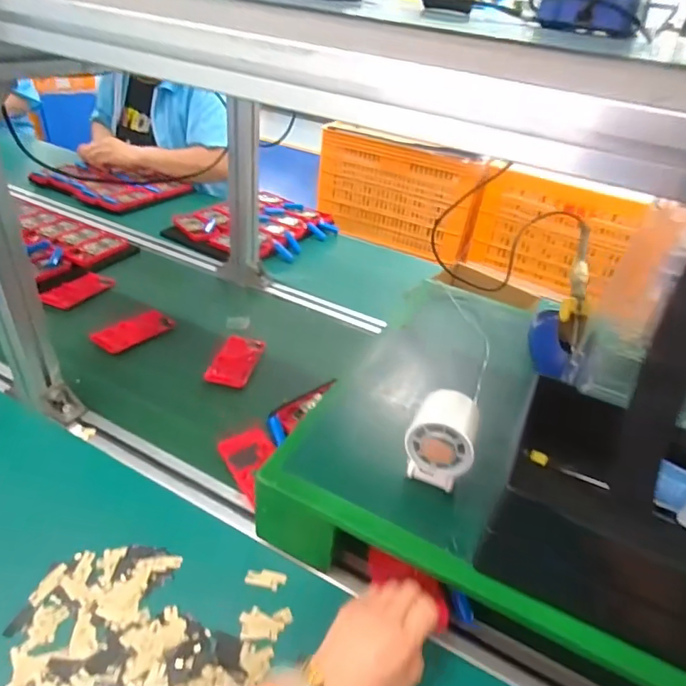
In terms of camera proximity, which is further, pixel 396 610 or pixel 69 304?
pixel 69 304

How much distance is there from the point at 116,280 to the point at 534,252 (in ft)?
4.466

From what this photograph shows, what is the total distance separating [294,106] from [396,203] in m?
1.596

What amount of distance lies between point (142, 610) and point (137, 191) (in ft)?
3.270

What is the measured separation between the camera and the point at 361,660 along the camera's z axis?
391 mm

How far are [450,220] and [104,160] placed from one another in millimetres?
1179

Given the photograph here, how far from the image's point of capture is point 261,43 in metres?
0.325

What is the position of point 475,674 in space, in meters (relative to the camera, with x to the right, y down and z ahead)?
(0.116, 0.292, 0.443)

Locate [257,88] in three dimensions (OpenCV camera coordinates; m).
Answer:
(-0.063, -0.189, 0.374)

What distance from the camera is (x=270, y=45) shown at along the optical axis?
12.72 inches

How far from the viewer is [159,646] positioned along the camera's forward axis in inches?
17.71

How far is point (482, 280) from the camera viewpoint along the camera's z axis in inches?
38.76

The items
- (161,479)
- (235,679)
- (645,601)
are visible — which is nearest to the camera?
(235,679)

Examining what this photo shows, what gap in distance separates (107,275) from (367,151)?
1.182 meters

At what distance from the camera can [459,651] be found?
1.498 feet

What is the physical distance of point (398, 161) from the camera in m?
1.823

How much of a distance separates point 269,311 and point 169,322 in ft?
0.586

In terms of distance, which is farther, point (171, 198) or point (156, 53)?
point (171, 198)

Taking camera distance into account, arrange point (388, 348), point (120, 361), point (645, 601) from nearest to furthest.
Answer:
point (645, 601) → point (120, 361) → point (388, 348)

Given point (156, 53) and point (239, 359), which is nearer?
point (156, 53)

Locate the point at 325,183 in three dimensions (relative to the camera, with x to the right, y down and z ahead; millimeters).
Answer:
(-67, -612, 1924)

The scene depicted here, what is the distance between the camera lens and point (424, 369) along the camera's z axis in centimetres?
84.8

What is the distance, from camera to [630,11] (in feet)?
1.452
